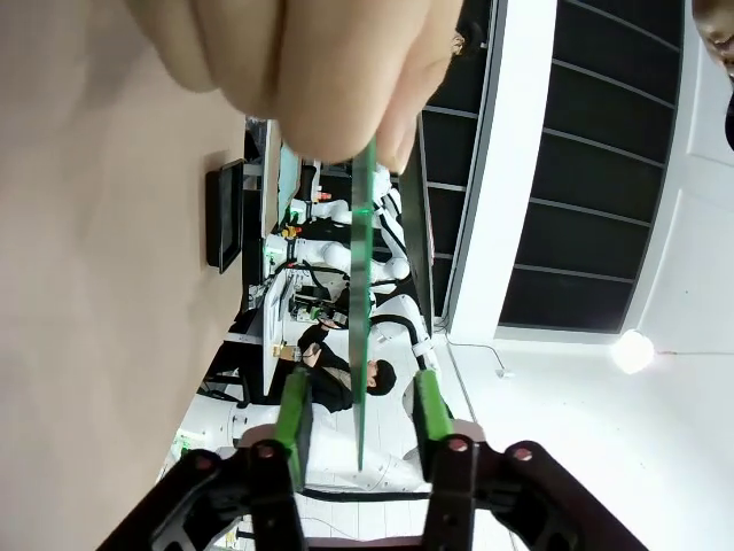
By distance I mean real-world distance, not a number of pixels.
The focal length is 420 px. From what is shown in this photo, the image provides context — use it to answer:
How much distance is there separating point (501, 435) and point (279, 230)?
3160 millimetres

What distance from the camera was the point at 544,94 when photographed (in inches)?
163.17

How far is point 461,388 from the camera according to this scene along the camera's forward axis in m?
4.602

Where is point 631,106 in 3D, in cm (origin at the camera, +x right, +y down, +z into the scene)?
(348.8, -231.1, 434.7)

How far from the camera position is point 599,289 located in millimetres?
5490

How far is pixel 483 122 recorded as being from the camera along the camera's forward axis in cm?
449.4

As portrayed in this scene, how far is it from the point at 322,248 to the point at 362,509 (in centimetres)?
235.1

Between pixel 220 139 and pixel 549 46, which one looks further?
pixel 549 46

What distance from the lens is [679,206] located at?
175.27 inches

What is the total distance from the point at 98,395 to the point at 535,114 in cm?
492.5

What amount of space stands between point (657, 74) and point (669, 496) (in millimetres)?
5157

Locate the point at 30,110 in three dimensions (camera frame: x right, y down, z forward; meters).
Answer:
(-0.239, -0.121, 0.207)

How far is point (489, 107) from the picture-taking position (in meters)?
4.321

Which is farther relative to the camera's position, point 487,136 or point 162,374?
point 487,136

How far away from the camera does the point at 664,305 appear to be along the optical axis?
4.766m

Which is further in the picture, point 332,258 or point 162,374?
point 332,258

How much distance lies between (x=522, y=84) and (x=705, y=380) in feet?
13.739

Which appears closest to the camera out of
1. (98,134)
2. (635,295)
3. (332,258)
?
(98,134)

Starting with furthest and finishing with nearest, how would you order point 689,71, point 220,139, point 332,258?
point 689,71 > point 332,258 > point 220,139

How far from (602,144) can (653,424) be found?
3.568m

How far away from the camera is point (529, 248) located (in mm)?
5212

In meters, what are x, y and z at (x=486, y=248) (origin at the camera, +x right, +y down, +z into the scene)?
(1.484, -0.411, 4.972)

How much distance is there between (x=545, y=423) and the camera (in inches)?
161.40
